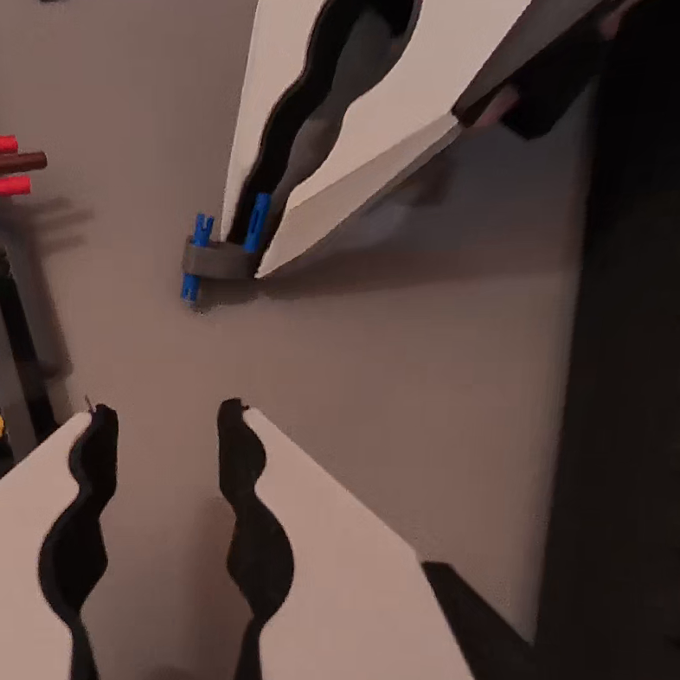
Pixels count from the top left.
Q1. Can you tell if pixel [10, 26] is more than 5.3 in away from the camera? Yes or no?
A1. Yes

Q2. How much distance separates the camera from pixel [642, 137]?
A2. 10.7 in

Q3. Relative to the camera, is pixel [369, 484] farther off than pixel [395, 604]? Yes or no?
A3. Yes

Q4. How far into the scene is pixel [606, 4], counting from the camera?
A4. 7.4 in

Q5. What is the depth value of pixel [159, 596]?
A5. 6.5 in

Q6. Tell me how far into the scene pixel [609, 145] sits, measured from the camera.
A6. 10.9 in

